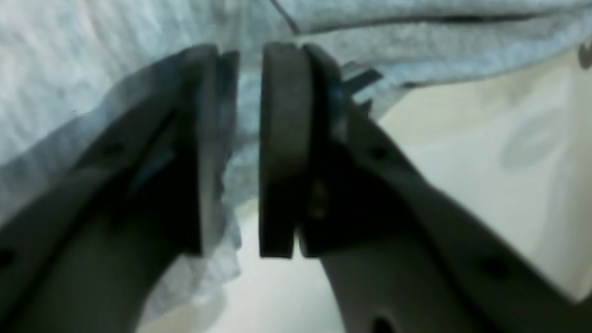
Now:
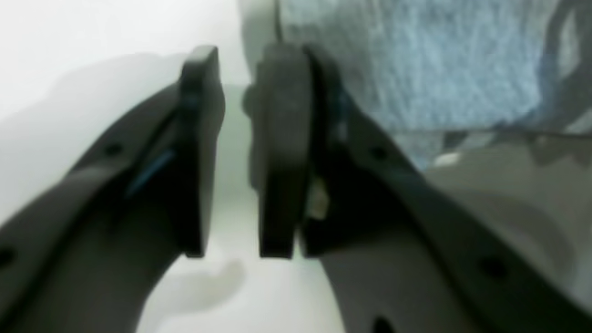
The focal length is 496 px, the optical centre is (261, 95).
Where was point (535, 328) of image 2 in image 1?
on the gripper
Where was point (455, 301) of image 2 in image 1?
on the gripper
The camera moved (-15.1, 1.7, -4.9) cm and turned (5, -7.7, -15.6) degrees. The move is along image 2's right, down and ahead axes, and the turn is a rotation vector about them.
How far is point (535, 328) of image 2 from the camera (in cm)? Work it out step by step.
Match in image 1: it moves with the camera, so can't triangulate
Depth ≈ 5.3 cm
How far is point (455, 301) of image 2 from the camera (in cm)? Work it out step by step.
Match in image 1: it moves with the camera, so can't triangulate
Depth ≈ 5.8 cm
